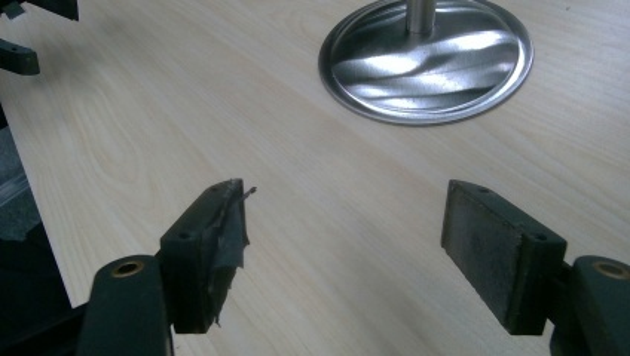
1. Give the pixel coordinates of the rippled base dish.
(425, 63)
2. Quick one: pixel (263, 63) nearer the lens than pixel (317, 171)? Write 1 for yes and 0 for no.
0
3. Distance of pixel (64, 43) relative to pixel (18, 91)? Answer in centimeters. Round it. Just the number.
7
